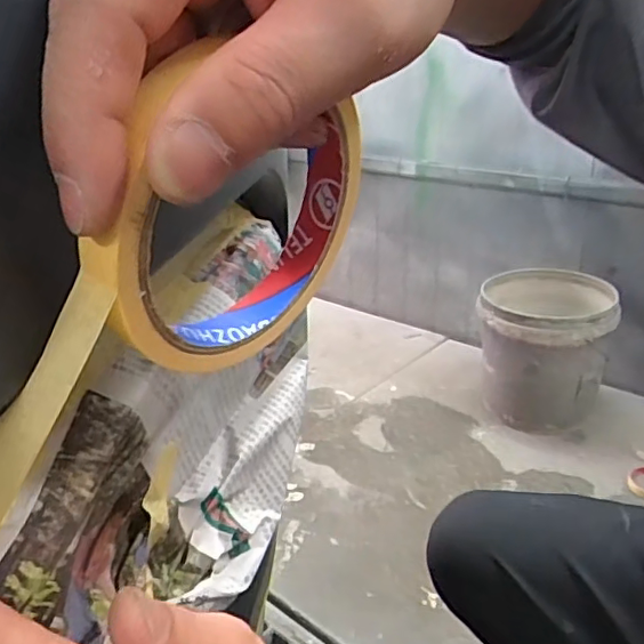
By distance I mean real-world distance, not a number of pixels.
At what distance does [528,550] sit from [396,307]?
128.8 cm

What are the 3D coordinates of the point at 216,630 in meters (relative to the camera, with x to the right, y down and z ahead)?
(-0.034, 0.100, 0.210)

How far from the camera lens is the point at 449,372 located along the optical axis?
158.4cm

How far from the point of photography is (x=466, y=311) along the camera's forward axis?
1.755 meters

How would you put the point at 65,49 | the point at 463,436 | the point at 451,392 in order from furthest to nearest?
the point at 451,392, the point at 463,436, the point at 65,49

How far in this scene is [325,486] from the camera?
1.201 m

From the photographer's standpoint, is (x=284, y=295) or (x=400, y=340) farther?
(x=400, y=340)

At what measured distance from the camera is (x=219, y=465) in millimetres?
321

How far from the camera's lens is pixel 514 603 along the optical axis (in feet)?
1.929

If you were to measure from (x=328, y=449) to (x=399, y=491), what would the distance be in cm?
19.2

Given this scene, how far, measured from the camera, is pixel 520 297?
57.50 inches

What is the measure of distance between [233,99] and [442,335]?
171.7cm

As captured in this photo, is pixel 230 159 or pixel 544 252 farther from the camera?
pixel 544 252

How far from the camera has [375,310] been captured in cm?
192.2

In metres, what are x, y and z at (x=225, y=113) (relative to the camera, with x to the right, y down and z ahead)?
(-0.020, -0.044, 0.138)

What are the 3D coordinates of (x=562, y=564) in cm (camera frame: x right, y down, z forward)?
(21.6, 21.8, 58.4)

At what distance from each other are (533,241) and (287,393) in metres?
1.408

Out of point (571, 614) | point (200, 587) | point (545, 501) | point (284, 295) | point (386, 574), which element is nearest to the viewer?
point (284, 295)

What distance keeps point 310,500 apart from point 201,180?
109.1 centimetres

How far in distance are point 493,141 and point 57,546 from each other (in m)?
1.453

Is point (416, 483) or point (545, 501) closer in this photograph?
point (545, 501)

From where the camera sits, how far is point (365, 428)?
138.5 centimetres

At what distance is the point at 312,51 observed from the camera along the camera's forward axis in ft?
0.465
